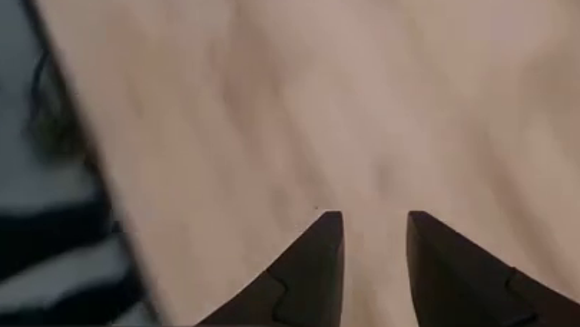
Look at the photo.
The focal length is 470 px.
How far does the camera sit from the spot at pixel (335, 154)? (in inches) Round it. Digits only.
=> 16
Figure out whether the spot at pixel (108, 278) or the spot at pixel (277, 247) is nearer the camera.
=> spot at pixel (277, 247)
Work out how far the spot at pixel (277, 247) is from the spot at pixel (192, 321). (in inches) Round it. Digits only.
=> 4
